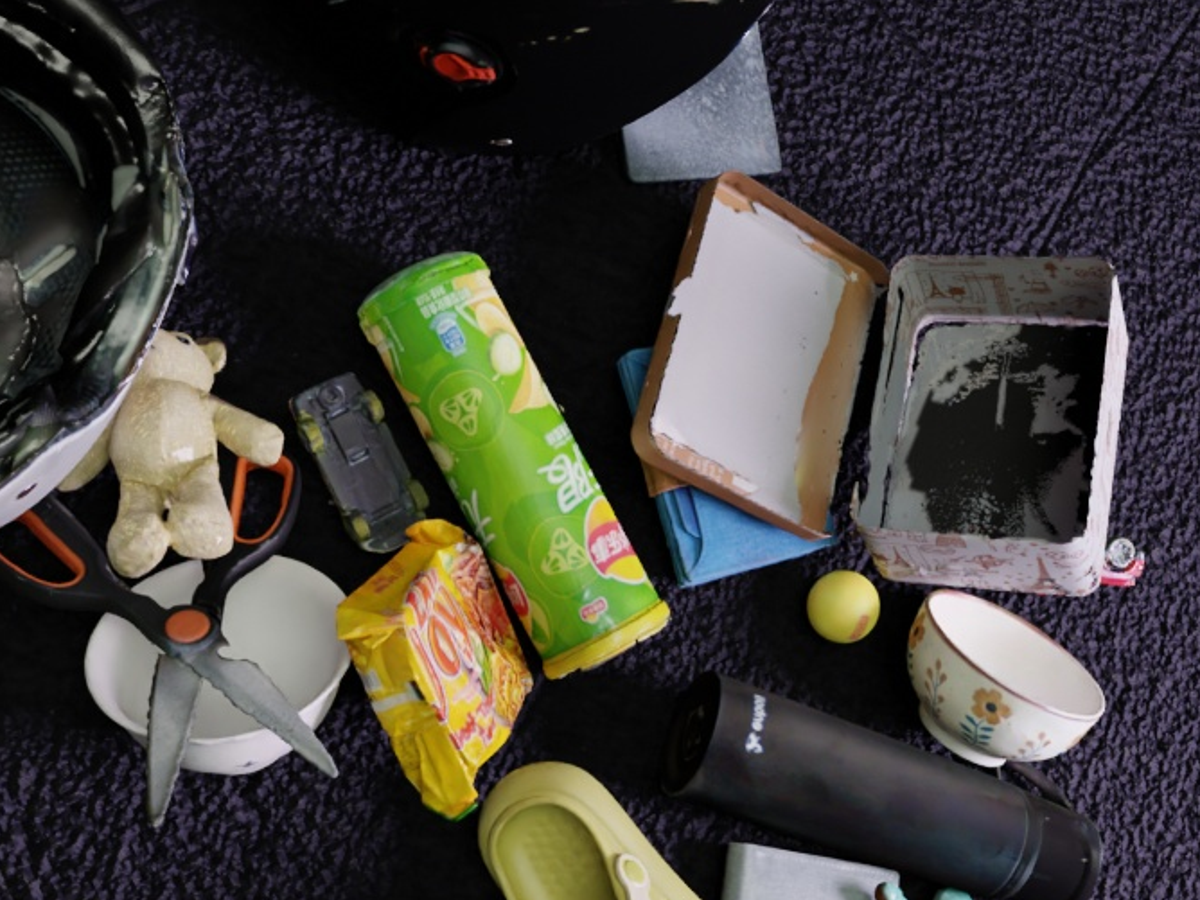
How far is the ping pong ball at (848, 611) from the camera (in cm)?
91.3
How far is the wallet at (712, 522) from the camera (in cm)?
90.9
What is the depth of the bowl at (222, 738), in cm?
76.2
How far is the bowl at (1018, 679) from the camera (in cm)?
91.4
